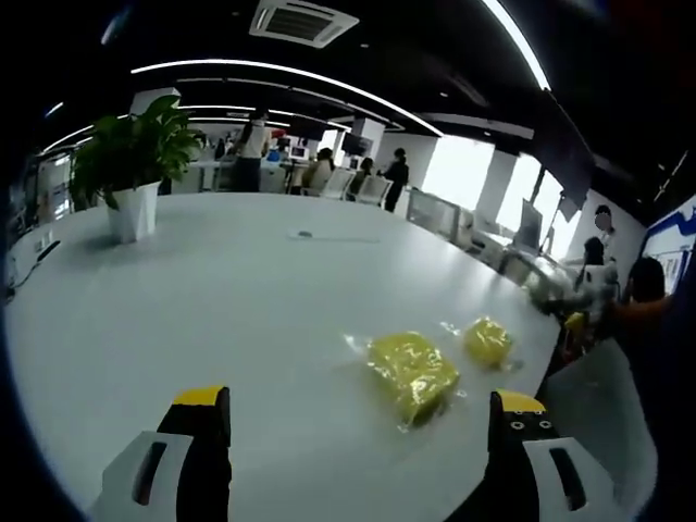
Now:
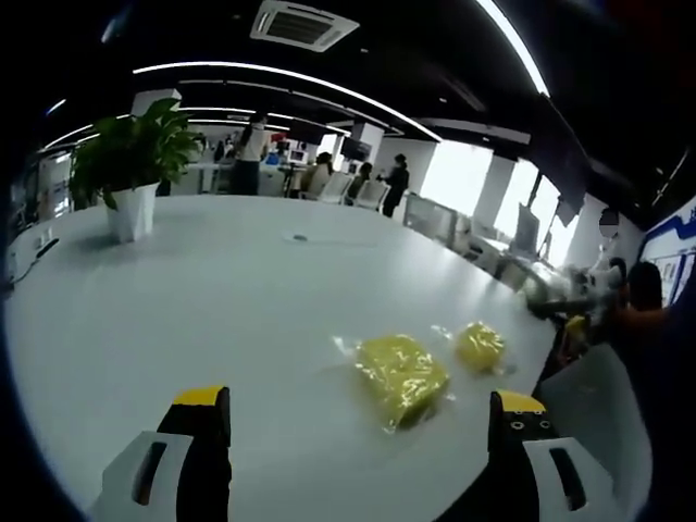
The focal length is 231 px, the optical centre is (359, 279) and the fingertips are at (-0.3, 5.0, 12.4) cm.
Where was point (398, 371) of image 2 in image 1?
[410, 369]
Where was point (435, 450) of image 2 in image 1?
[447, 448]
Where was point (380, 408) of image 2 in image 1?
[394, 406]
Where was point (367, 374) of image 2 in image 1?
[379, 372]
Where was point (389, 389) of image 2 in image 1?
[402, 387]
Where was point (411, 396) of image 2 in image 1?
[423, 393]
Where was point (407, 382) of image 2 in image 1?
[418, 379]
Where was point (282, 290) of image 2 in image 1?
[288, 288]
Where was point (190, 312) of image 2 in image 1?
[195, 312]
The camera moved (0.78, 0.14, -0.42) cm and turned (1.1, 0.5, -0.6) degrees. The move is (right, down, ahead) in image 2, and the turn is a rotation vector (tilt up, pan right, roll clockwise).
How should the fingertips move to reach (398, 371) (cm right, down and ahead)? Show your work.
In image 1: (410, 369)
Lens distortion: small
With the camera's turn undone = (410, 369) rotated by (-1.1, -0.5, 0.6) degrees = (407, 374)
Shift in x = 407 - 398 = 9 px, too small to triangulate
Depth by eye ~ 21.7 cm
Right of the camera ~ 3.9 cm
Down from the camera ~ 9.2 cm
From the fingertips = (right, down, depth) - fingertips = (3.9, 9.2, 21.7) - (-0.3, 5.0, 12.4) = (4.2, 4.2, 9.3) cm
Would the fingertips close on that exact spot? no
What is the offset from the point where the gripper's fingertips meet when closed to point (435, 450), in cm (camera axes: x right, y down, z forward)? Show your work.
In image 1: (447, 448)
Lens distortion: too large to triangulate
Depth by eye ~ 17.1 cm
Right of the camera ~ 7.5 cm
Down from the camera ~ 16.8 cm
From the fingertips = (right, down, depth) - fingertips = (7.5, 16.8, 17.1) - (-0.3, 5.0, 12.4) = (7.8, 11.8, 4.7) cm
Would the fingertips close on that exact spot? no
